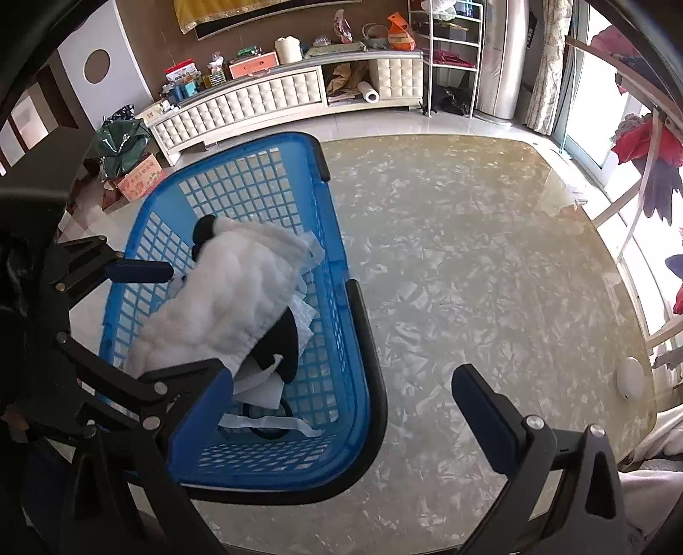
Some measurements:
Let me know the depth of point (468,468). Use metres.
0.176
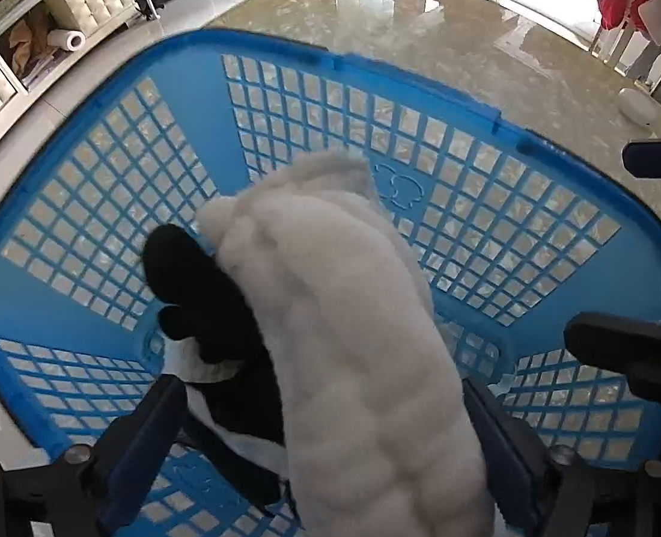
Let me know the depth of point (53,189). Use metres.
0.136
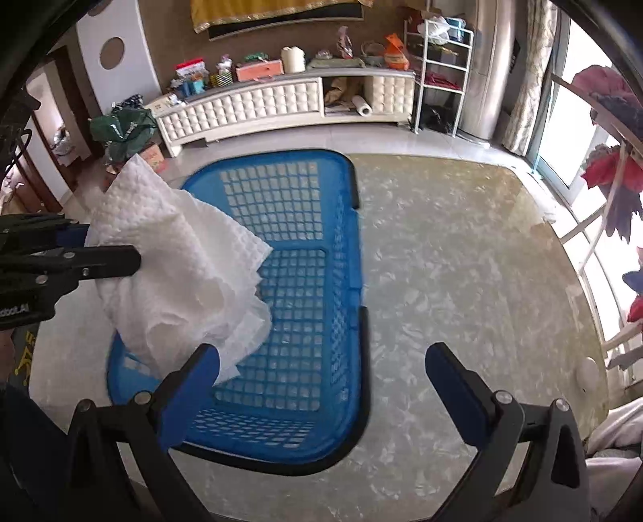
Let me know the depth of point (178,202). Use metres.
0.124
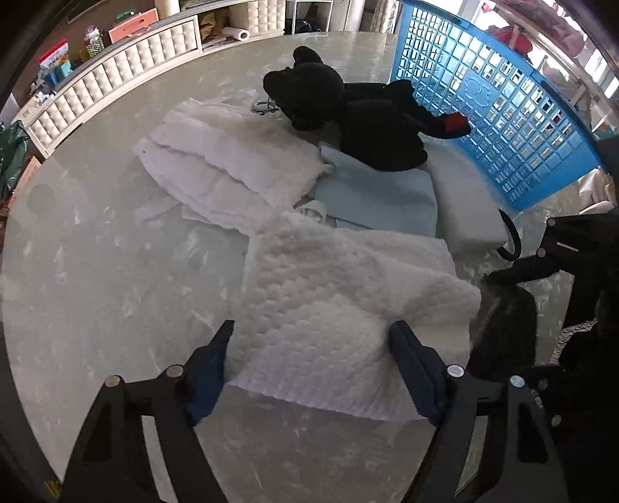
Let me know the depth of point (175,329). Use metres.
0.102
